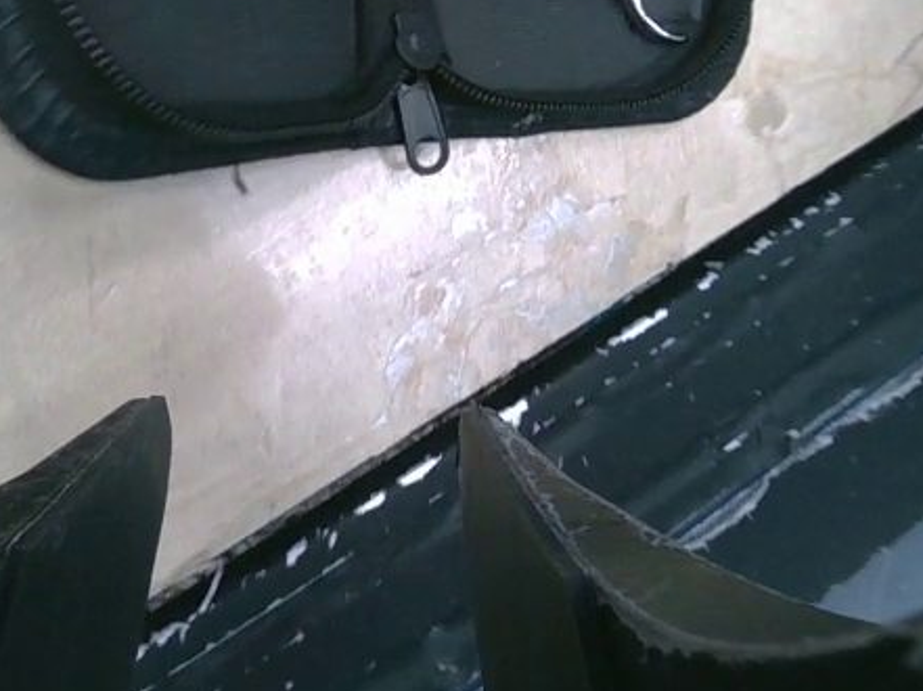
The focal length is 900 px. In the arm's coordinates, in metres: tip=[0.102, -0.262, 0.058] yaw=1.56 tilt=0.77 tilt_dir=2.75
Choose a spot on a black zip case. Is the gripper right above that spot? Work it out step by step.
Black zip case: at (193, 32)
Spot straight below the gripper: (240, 356)
Gap right in the image ~ -0.012 m
Gap up in the image ~ 0.067 m
Image right, in the arm's axes = (cos(yaw), sin(yaw)) = (cos(1.56), sin(1.56)) = (0.011, 1.000)
Image up, in the arm's axes = (-sin(yaw), cos(yaw)) = (-1.000, 0.011)
Move = gap right * image right + gap up * image up = -0.012 * (0.011, 1.000) + 0.067 * (-1.000, 0.011) = (-0.067, -0.011) m
Target = tip + move = (0.102, -0.262) + (-0.067, -0.011) = (0.035, -0.273) m
Length of the move = sqrt((-0.067)**2 + (-0.011)**2) = 0.068 m
Lined up (within 0.02 m)? 0.068 >= 0.02, so no
